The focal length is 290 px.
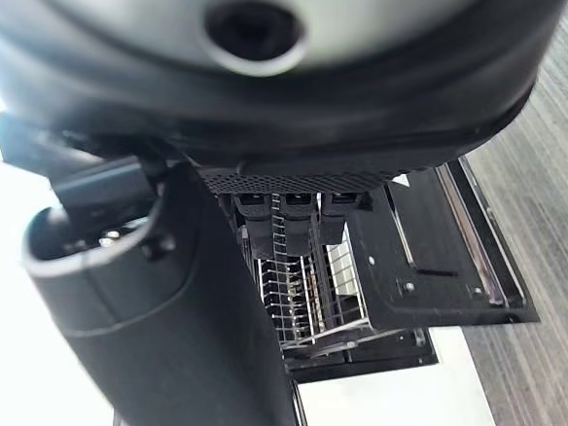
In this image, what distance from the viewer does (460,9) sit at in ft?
0.13

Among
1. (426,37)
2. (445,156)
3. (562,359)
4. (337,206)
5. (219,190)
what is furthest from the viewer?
(562,359)

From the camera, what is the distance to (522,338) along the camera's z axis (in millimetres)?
682

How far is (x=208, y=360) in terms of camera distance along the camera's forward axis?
0.05 meters

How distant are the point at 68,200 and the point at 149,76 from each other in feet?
0.08

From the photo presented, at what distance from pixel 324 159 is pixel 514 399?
894 millimetres

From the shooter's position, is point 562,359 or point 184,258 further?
point 562,359

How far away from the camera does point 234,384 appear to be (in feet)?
0.20

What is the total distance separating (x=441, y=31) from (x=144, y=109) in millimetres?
46

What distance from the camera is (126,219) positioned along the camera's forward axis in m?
0.05

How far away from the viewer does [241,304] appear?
0.199ft

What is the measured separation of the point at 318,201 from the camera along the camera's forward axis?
160mm

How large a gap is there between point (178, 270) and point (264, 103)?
0.03m

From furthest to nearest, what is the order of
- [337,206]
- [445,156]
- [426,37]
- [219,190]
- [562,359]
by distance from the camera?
1. [562,359]
2. [337,206]
3. [219,190]
4. [445,156]
5. [426,37]

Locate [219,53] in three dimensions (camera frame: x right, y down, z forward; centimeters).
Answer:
(-0.9, -2.3, 4.2)

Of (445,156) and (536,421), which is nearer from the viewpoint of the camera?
(445,156)

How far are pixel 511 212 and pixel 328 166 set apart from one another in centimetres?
88.4

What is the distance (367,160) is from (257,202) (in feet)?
0.26

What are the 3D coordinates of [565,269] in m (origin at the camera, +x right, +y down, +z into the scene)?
(0.617, 0.125, 0.627)

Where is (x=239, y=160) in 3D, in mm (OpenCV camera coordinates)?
(-10, -11, 64)

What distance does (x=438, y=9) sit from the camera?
0.128 ft

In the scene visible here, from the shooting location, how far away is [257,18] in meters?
0.04
